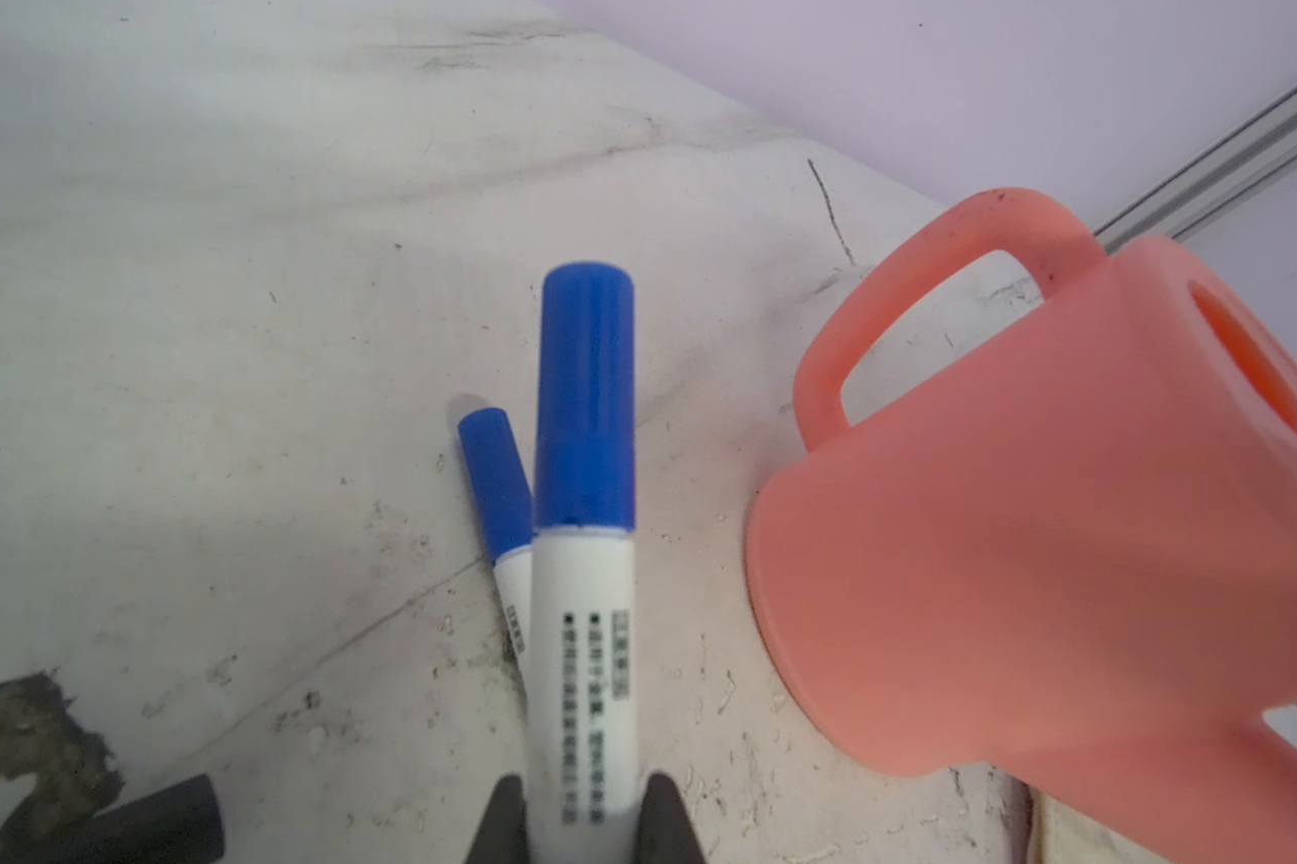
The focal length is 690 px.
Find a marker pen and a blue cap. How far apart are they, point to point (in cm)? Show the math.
Marker pen: pixel (582, 756), depth ≈ 7.9 cm
Blue cap: pixel (582, 477), depth ≈ 8.7 cm
Difference across the image ≈ 3.0 cm
Depth difference = 8.7 − 7.9 = 0.8 cm
Total distance = √(difference across the image² + depth difference²) = √(3.0² + 0.8²) = 3.1 cm
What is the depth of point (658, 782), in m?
0.085
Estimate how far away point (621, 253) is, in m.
0.248
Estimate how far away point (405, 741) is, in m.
0.136
